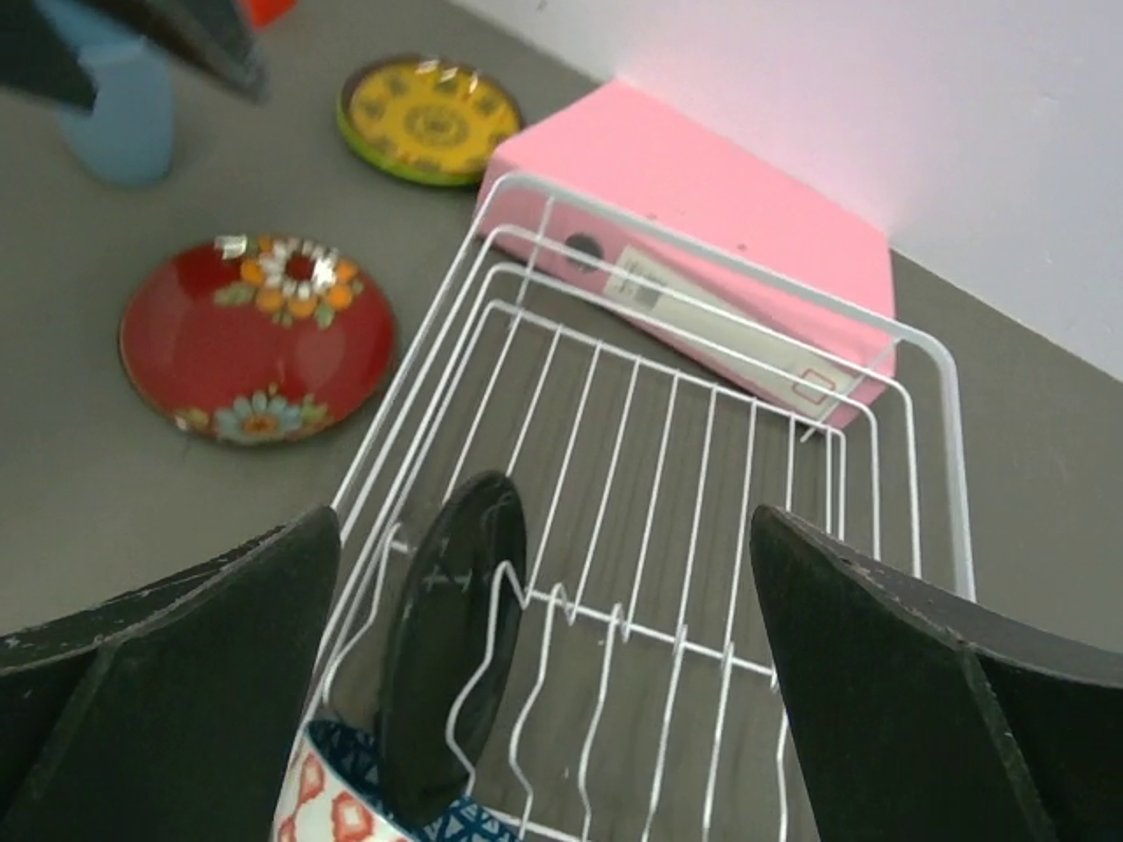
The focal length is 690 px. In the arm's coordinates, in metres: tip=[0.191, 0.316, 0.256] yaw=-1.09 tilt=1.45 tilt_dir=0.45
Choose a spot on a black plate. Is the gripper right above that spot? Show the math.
Black plate: at (455, 641)
Where the gripper would land: (441, 676)
Gap right in the image: about 0.004 m
Gap up in the image: about 0.015 m
Image right, in the arm's axes = (cos(yaw), sin(yaw)) = (cos(-1.09), sin(-1.09)) = (0.462, -0.887)
Image up, in the arm's axes = (-sin(yaw), cos(yaw)) = (0.887, 0.462)
Move = gap right * image right + gap up * image up = 0.004 * (0.462, -0.887) + 0.015 * (0.887, 0.462) = (0.015, 0.003) m
Target = tip + move = (0.191, 0.316) + (0.015, 0.003) = (0.206, 0.319) m
Distance to move = sqrt(0.015^2 + 0.003^2) = 0.015 m
Lined up (within 0.02 m)? 0.015 < 0.02, so yes
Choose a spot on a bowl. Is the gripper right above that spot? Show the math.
Bowl: at (351, 799)
Where the gripper would land: (441, 676)
Gap right in the image: about -0.029 m
Gap up in the image: about -0.046 m
Image right, in the arm's axes = (cos(yaw), sin(yaw)) = (cos(-1.09), sin(-1.09)) = (0.462, -0.887)
Image up, in the arm's axes = (-sin(yaw), cos(yaw)) = (0.887, 0.462)
Move = gap right * image right + gap up * image up = -0.029 * (0.462, -0.887) + (-0.046) * (0.887, 0.462) = (-0.054, 0.004) m
Target = tip + move = (0.191, 0.316) + (-0.054, 0.004) = (0.137, 0.320) m
Distance to move = sqrt((-0.054)^2 + 0.004^2) = 0.054 m
Lined up (within 0.02 m)? 0.054 >= 0.02, so no
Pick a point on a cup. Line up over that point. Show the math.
Cup: at (123, 113)
Where the gripper would land: (441, 676)
Gap right in the image: about -0.225 m
Gap up in the image: about 0.329 m
Image right, in the arm's axes = (cos(yaw), sin(yaw)) = (cos(-1.09), sin(-1.09)) = (0.462, -0.887)
Image up, in the arm's axes = (-sin(yaw), cos(yaw)) = (0.887, 0.462)
Move = gap right * image right + gap up * image up = -0.225 * (0.462, -0.887) + 0.329 * (0.887, 0.462) = (0.188, 0.352) m
Target = tip + move = (0.191, 0.316) + (0.188, 0.352) = (0.379, 0.668) m
Distance to move = sqrt(0.188^2 + 0.352^2) = 0.399 m
Lined up before moving (within 0.02 m)? 0.399 >= 0.02, so no
